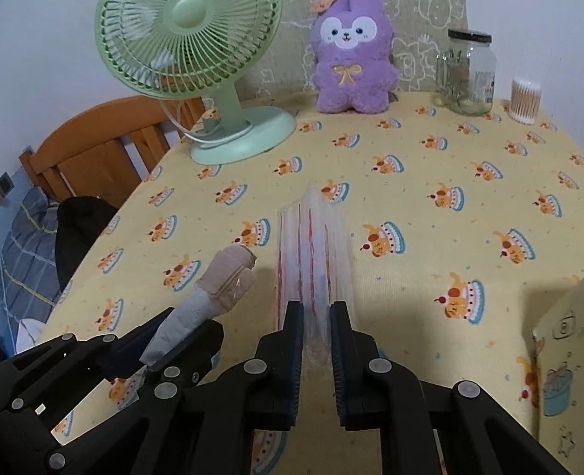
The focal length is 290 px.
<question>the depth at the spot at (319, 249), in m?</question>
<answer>0.145</answer>
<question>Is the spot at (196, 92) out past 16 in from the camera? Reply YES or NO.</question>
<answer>NO</answer>
